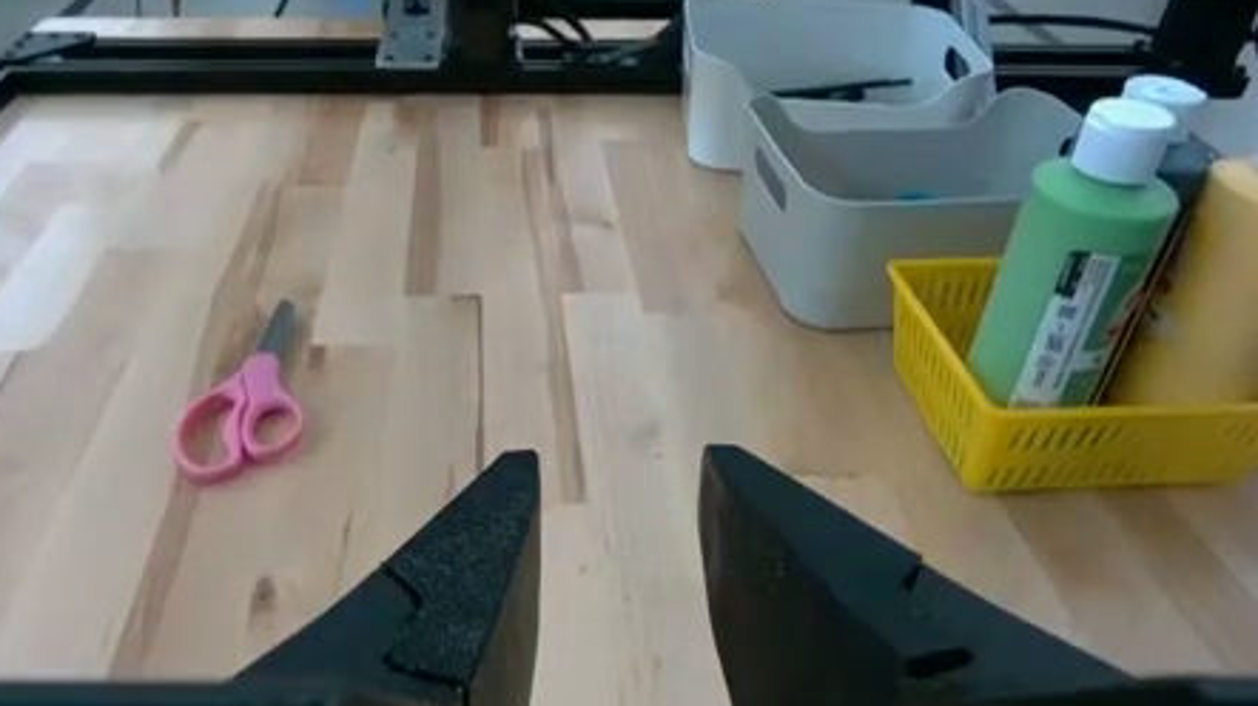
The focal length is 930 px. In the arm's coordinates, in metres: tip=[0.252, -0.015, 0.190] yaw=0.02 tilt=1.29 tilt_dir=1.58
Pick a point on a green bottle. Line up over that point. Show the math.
Green bottle: pixel (1071, 257)
Spot straight below the gripper: below the picture
Offset right in the picture ≈ 0.186 m
Offset up in the picture ≈ 0.206 m
Picture right, in the arm's axes = (cos(yaw), sin(yaw)) = (cos(0.02), sin(0.02)) = (1.000, 0.020)
Picture up, in the arm's axes = (-sin(yaw), cos(yaw)) = (-0.020, 1.000)
Move = offset right × picture right + offset up × picture up = 0.186 × (1.000, 0.020) + 0.206 × (-0.020, 1.000) = (0.182, 0.210) m
New position = tip + move = (0.252, -0.015) + (0.182, 0.210) = (0.434, 0.195) m
Distance to move = √(0.182² + 0.210²) = 0.278 m
Lined up to begin with (within 0.02 m)? 0.278 ≥ 0.02, so no
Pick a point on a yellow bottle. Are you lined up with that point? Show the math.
Yellow bottle: pixel (1236, 271)
Spot straight below the gripper: below the picture
Offset right in the picture ≈ 0.255 m
Offset up in the picture ≈ 0.213 m
Picture right, in the arm's axes = (cos(yaw), sin(yaw)) = (cos(0.02), sin(0.02)) = (1.000, 0.020)
Picture up, in the arm's axes = (-sin(yaw), cos(yaw)) = (-0.020, 1.000)
Move = offset right × picture right + offset up × picture up = 0.255 × (1.000, 0.020) + 0.213 × (-0.020, 1.000) = (0.251, 0.218) m
New position = tip + move = (0.252, -0.015) + (0.251, 0.218) = (0.503, 0.203) m
Distance to move = √(0.251² + 0.218²) = 0.332 m
Lined up (within 0.02 m)? 0.332 ≥ 0.02, so no
